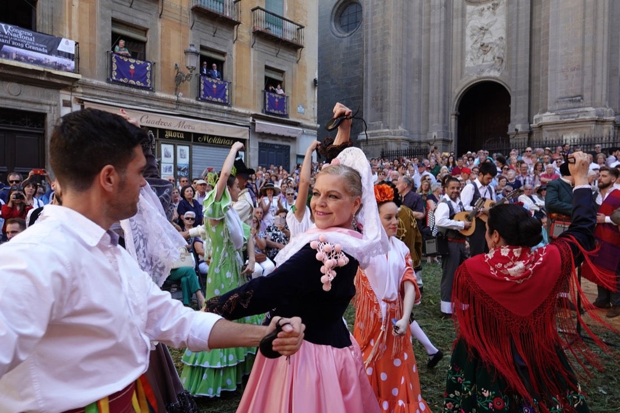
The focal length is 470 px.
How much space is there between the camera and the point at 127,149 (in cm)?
156

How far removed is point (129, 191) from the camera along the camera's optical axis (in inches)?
61.7

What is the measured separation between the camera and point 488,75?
21.8 m

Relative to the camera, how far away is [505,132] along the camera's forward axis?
23797mm

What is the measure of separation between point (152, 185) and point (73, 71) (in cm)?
1339

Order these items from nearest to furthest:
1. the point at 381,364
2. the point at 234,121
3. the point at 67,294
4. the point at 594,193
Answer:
the point at 67,294 → the point at 381,364 → the point at 594,193 → the point at 234,121

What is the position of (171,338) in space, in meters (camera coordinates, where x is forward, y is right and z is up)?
(1.80, -0.53, -0.50)

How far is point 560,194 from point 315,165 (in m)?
11.2

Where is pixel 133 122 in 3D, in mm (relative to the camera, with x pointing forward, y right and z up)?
(1976, -734, 350)

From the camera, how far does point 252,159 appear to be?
19.9 meters

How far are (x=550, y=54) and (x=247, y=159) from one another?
1288cm

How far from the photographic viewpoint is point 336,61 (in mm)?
28094

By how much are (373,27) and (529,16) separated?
7.04 metres

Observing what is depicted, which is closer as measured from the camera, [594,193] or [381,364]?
[381,364]

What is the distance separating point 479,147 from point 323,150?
23.4m

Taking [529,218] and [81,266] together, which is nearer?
[81,266]

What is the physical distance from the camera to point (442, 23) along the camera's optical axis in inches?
882

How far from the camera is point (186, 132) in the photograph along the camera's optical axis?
17734 millimetres

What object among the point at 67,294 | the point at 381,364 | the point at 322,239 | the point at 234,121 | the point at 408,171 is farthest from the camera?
the point at 234,121

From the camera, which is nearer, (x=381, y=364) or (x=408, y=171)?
(x=381, y=364)

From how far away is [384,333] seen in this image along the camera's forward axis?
3295mm

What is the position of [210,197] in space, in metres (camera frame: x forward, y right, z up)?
(4.29, -0.90, 0.08)

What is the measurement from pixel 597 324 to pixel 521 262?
417cm
